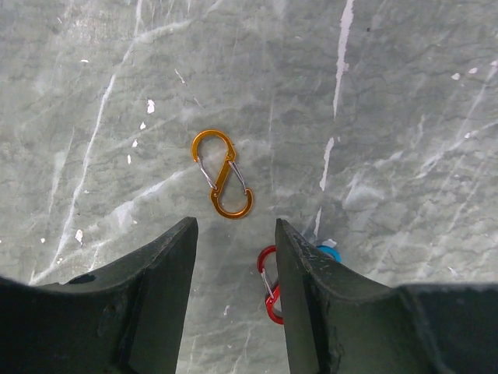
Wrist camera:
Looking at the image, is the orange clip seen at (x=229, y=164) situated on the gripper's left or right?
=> Left
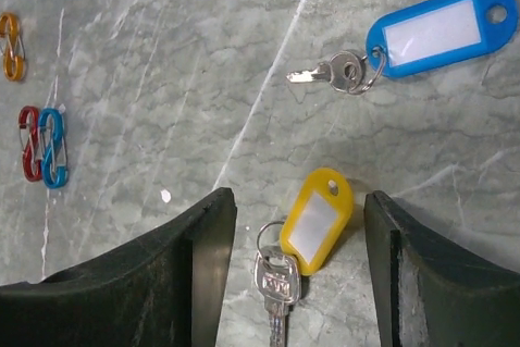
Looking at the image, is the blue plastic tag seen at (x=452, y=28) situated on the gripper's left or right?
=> Right
